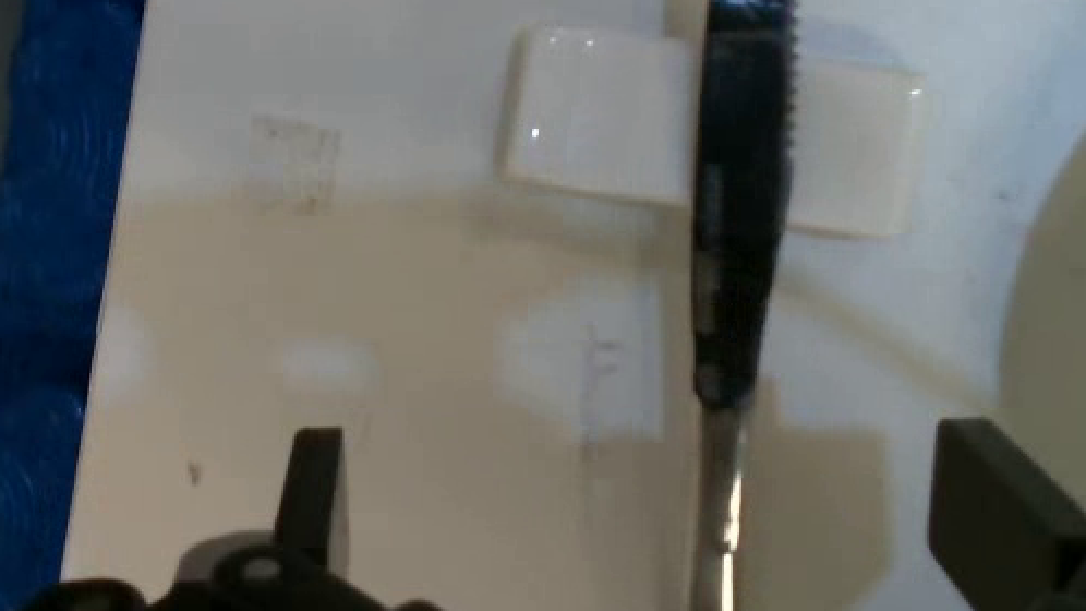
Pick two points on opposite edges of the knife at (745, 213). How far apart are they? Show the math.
Actual size ≈ 1.6 cm
Opposite edges: (695, 211), (786, 215)
Size in pixels = √((786 - 695)² + (215 - 211)²) = 91 px
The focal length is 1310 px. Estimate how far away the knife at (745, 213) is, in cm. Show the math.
Depth = focal length × actual size / size in pixels = 1310 × 1.6 / 91 = 23.0 cm
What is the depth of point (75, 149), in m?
0.494
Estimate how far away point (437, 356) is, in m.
0.272
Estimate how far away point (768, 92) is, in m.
0.239
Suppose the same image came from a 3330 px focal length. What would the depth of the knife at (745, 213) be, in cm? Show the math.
Depth = focal length × actual size / size in pixels = 3330 × 1.6 / 91 = 58.5 cm
